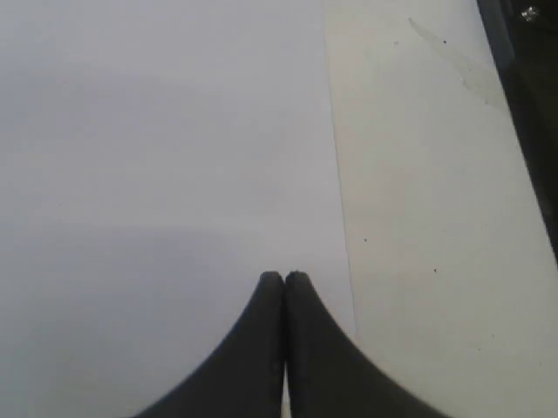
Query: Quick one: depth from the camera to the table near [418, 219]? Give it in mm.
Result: The table near [418, 219] sits about 178 millimetres away.
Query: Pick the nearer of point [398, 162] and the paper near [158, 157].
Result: It's the paper near [158, 157].
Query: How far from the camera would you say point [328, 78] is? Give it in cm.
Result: 19.6 centimetres.
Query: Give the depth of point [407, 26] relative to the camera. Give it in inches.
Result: Somewhere near 8.8 inches.
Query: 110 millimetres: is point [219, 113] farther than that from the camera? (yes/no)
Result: Yes.
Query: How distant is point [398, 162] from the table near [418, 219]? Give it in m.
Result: Roughly 0.027 metres.
